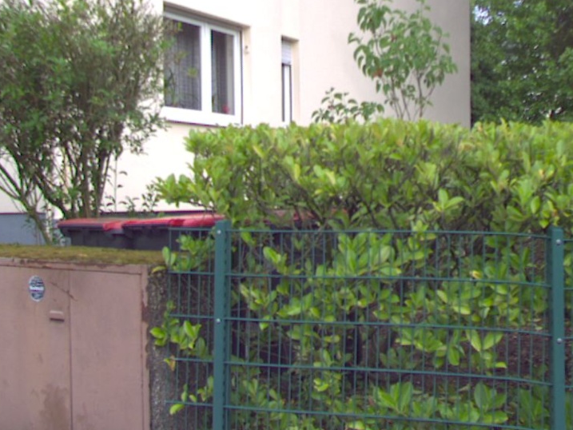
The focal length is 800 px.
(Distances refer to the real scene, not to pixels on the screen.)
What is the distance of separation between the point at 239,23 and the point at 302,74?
4.78ft

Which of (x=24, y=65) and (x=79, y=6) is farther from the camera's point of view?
(x=24, y=65)

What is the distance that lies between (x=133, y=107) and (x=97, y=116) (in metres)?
0.23

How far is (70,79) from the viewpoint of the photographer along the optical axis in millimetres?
4670

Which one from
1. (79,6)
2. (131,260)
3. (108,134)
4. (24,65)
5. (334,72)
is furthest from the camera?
(334,72)

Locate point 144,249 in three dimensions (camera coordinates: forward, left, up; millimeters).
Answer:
(4337, 775, -182)

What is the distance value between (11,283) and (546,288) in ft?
8.75

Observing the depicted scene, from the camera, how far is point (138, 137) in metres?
5.23

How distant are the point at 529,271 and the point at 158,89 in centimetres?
286

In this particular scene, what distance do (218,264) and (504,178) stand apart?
56.7 inches

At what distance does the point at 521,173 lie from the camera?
355cm

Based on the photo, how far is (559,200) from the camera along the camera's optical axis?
133 inches

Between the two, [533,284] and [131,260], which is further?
[131,260]

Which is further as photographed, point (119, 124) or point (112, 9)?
point (119, 124)

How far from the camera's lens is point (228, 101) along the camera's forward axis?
36.7 feet

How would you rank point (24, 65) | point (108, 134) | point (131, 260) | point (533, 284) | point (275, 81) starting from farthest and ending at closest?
1. point (275, 81)
2. point (108, 134)
3. point (24, 65)
4. point (131, 260)
5. point (533, 284)

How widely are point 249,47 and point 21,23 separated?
19.5 feet

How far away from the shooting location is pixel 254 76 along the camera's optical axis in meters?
10.7

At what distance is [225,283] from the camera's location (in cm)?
415

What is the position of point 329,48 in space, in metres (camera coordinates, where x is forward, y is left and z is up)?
(12.34, -0.67, 2.52)

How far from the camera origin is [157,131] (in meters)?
5.24

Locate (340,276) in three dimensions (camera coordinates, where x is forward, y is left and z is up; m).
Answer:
(3.63, -0.24, -0.27)

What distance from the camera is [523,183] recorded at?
3506 mm
